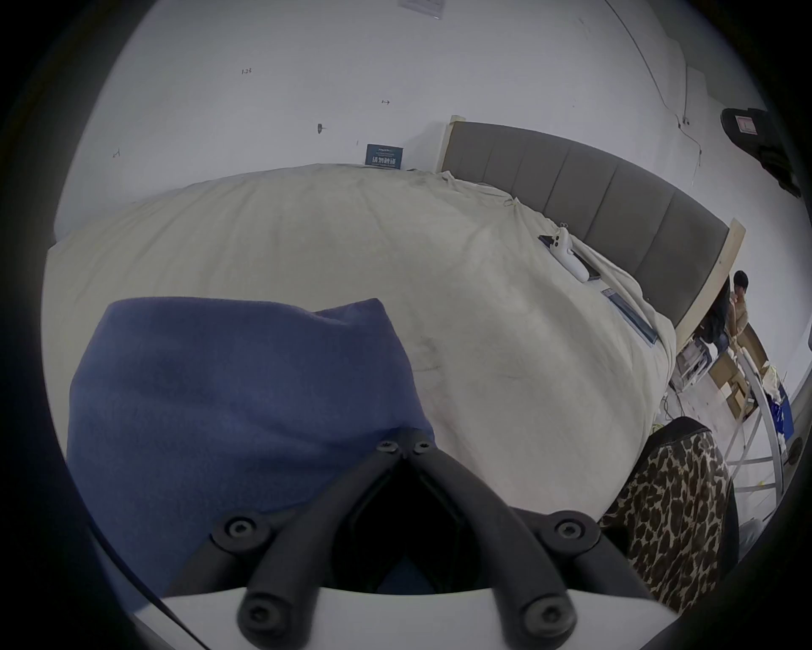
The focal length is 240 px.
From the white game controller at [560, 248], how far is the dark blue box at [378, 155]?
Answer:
It's about 36.2 inches.
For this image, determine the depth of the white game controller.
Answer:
It's roughly 16.0 inches from the lens.
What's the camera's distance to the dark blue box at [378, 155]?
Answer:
Its depth is about 36.1 inches.
